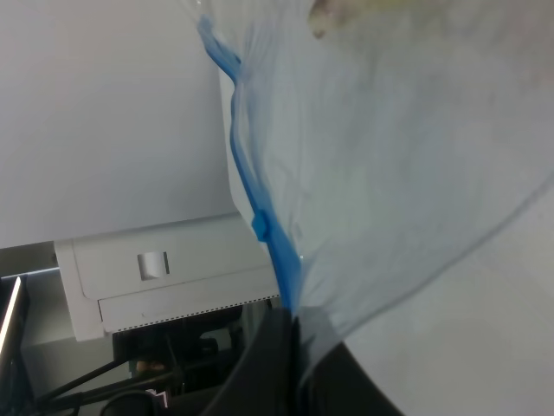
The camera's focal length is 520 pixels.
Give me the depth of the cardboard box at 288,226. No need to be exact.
I can't spot any cardboard box.

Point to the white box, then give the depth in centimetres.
164,278, 122 cm

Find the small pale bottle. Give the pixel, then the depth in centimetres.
I can't tell, because I don't see any small pale bottle.

